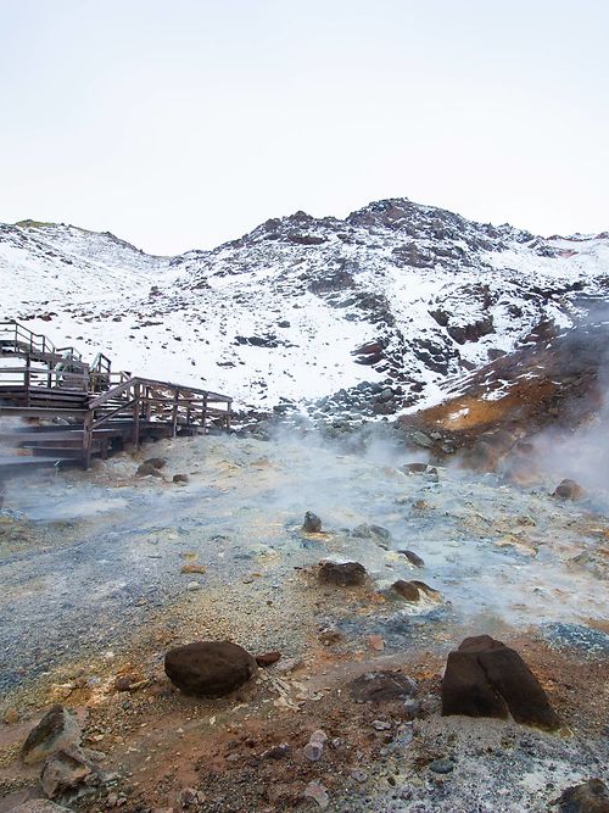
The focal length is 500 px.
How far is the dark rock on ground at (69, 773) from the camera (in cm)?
277.3
